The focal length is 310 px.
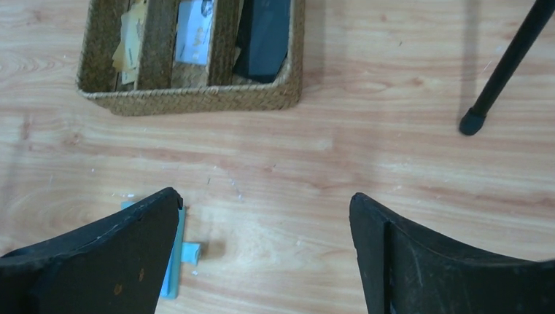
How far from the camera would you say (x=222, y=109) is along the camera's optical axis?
364mm

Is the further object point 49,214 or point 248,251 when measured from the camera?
point 49,214

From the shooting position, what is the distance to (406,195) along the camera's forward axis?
1.011ft

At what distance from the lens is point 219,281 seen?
13.27 inches

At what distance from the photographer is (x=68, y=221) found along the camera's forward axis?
0.40 meters

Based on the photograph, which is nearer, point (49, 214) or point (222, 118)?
point (222, 118)

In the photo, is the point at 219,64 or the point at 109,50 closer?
the point at 219,64

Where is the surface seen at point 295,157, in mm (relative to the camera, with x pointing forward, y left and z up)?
(341, -20, -1)

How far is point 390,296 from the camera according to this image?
3.73 inches

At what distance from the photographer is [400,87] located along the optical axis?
0.33 meters

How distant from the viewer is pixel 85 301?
0.08 metres

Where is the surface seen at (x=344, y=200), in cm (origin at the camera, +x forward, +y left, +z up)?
(32.1, -6.9, -4.5)

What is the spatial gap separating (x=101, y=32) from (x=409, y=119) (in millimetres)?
382

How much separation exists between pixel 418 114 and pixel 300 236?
17.4cm

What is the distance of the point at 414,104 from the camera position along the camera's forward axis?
322mm

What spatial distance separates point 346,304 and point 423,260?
0.853 ft

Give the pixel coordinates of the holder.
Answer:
[176,240]

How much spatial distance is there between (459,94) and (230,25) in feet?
0.85
